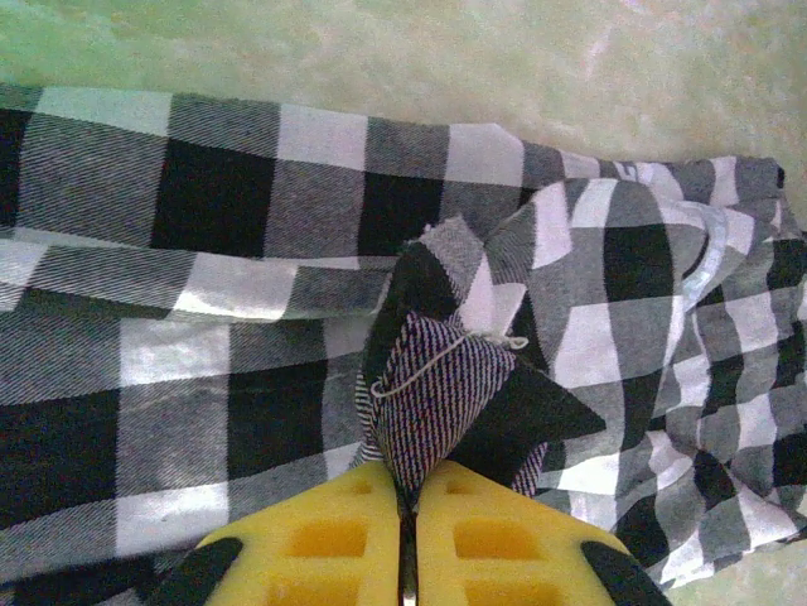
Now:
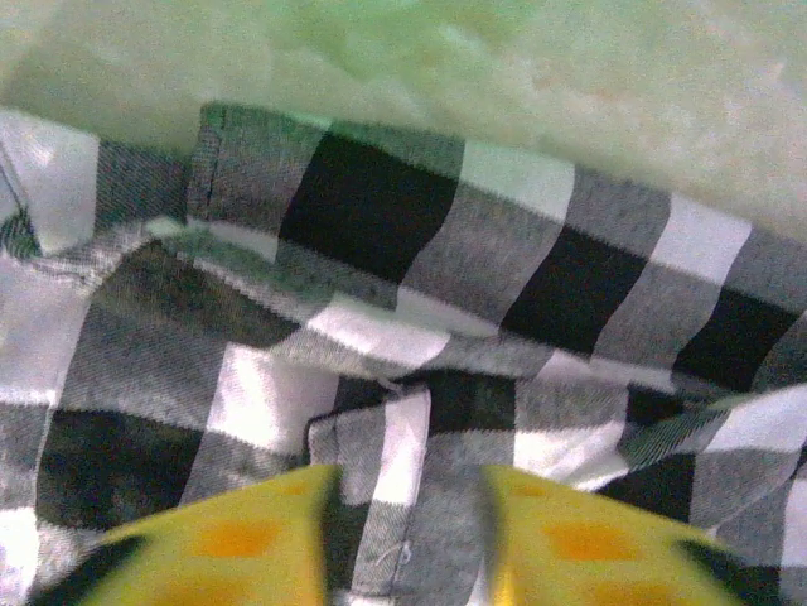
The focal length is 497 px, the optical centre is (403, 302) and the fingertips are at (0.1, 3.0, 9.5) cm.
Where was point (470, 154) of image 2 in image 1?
[48, 94]
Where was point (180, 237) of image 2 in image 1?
out of view
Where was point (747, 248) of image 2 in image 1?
[372, 136]
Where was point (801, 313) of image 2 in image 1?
[446, 179]
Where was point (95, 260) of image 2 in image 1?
out of view
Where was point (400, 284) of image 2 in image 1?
[16, 224]
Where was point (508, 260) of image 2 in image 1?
[118, 177]
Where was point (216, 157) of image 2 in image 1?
out of view
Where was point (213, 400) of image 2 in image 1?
out of view
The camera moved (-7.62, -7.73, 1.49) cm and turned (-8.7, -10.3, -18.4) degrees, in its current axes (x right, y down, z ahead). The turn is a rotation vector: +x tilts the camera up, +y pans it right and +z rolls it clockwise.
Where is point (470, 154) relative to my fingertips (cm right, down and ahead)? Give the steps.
In image 1: (48, 94)
Lens distortion: small
Corrected for the turn = (48, 94) rotated by (8.7, 10.3, 18.4) degrees = (234, -66)
Disparity in x = 234 - 470 = -236 px
Pixels from centre = 234 - 403 = -169 px
Depth = (focal length * move right - pixels from centre * move ahead) / disparity = (497 * (-7.62) - (-169) * 1.49) / (-236) = (-3787.14 - (-251.81)) / (-236) = -3535.33 / (-236) = 15.0 cm
Right of the camera = (x - centre x) * depth / focal length = (470 - 403) * 15.0 / 497 = 2.0 cm
Down from the camera = (y - centre y) * depth / focal length = (154 - 302) * 15.0 / 497 = -4.5 cm
From the fingertips = (right, down, depth) - fingertips = (2.0, -4.5, 15.0) - (0.1, 3.0, 9.5) = (1.9, -7.5, 5.5) cm
Between the fingers? no
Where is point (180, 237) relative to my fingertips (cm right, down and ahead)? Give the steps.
In image 1: out of view, so can't triangulate
Depth ≈ 11.1 cm
Right of the camera = (x - centre x) * depth / focal length = (180 - 403) * 11.1 / 497 = -5.0 cm
Down from the camera = (y - centre y) * depth / focal length = (237 - 302) * 11.1 / 497 = -1.5 cm
From the fingertips = (right, down, depth) - fingertips = (-5.0, -1.5, 11.1) - (0.1, 3.0, 9.5) = (-5.1, -4.5, 1.6) cm
Between the fingers? no
